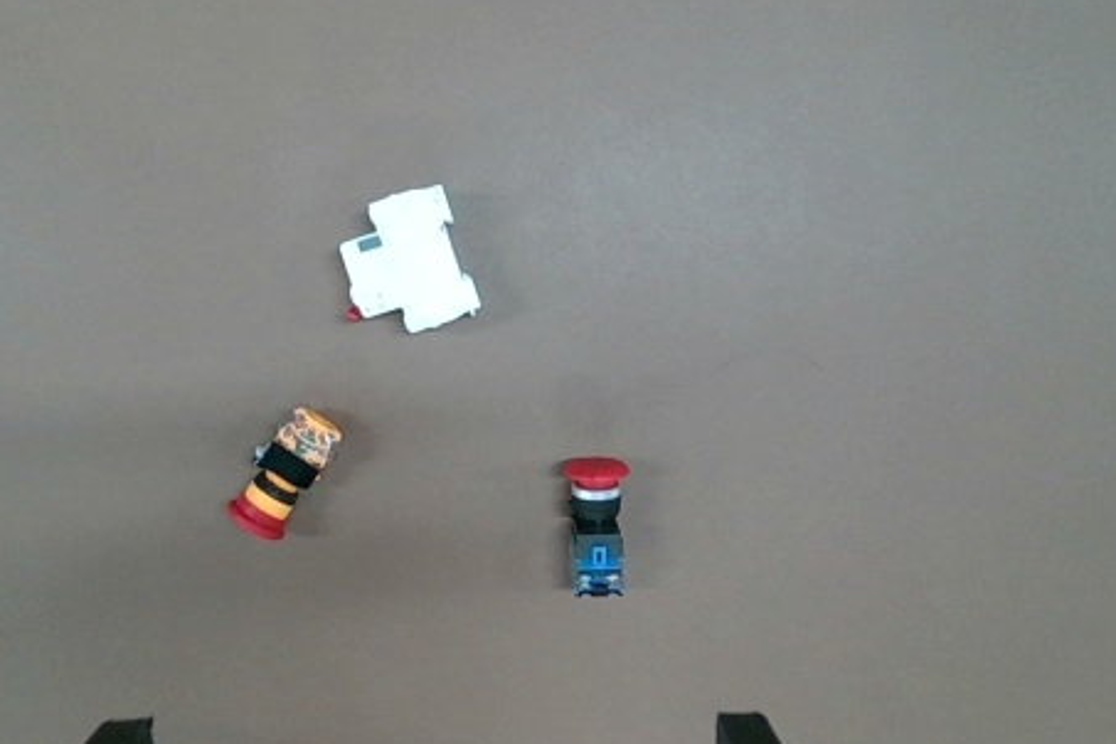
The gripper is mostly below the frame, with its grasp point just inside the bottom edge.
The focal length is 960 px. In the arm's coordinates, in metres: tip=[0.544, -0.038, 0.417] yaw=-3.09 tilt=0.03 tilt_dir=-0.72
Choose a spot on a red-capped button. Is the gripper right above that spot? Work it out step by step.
Red-capped button: pixel (599, 474)
Where the gripper would land: (491, 419)
Gap right in the picture ~ 0.064 m
Gap up in the picture ~ -0.028 m
Picture right, in the arm's axes = (cos(yaw), sin(yaw)) = (cos(-3.09), sin(-3.09)) = (-0.999, -0.052)
Picture up, in the arm's axes = (-sin(yaw), cos(yaw)) = (0.052, -0.999)
Move = gap right * picture right + gap up * picture up = 0.064 * (-0.999, -0.052) + (-0.028) * (0.052, -0.999) = (-0.065, 0.025) m
New position = tip + move = (0.544, -0.038) + (-0.065, 0.025) = (0.479, -0.013) m
Distance to move = sqrt((-0.065)**2 + 0.025**2) = 0.070 m
Lined up (within 0.02 m)? 0.070 >= 0.02, so no
